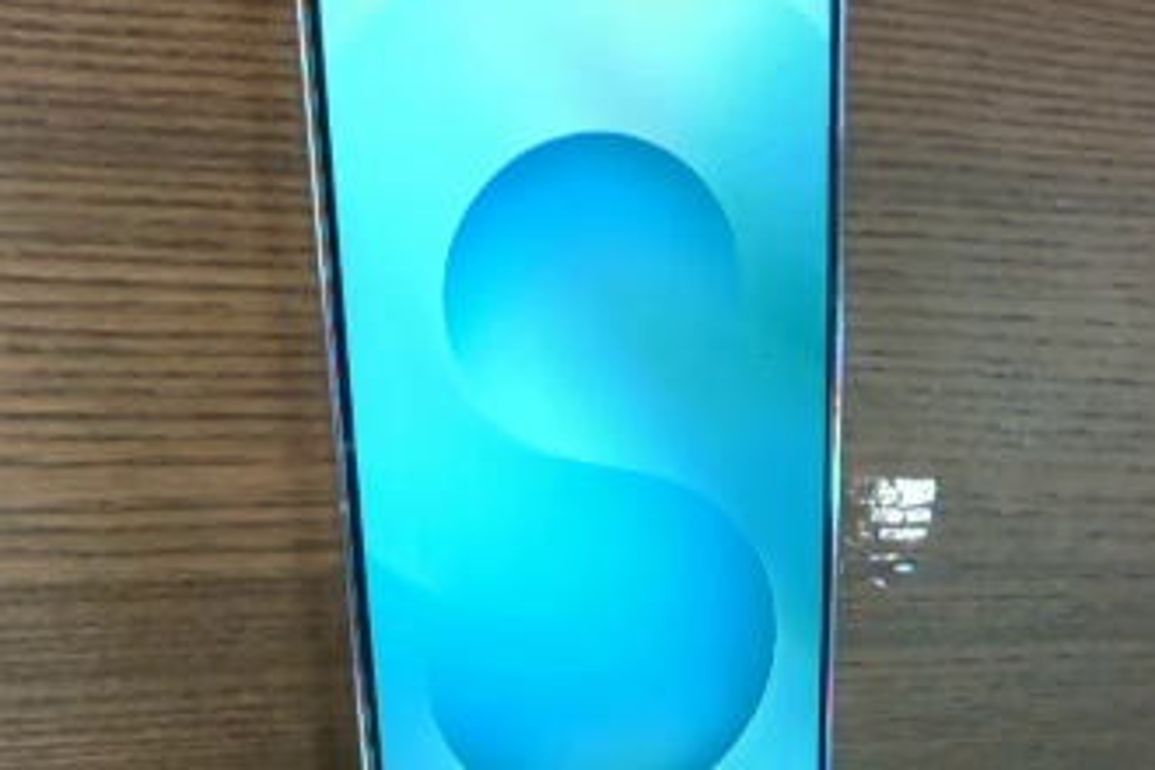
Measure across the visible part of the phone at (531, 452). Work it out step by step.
Physical size ≈ 7.0 cm
Edges: (342, 456), (839, 446)
Size in pixels = √((839 − 342)² + (456 − 446)²) = 497 px
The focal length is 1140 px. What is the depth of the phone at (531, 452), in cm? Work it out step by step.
Distance = focal length × physical size ÷ size in pixels = 1140 × 7.0 ÷ 497 = 16.1 cm
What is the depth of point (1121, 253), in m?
0.174
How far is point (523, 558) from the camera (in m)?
0.154
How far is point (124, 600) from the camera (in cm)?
15.3
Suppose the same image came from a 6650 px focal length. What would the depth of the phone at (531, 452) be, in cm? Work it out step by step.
Distance = focal length × physical size ÷ size in pixels = 6650 × 7.0 ÷ 497 = 93.7 cm
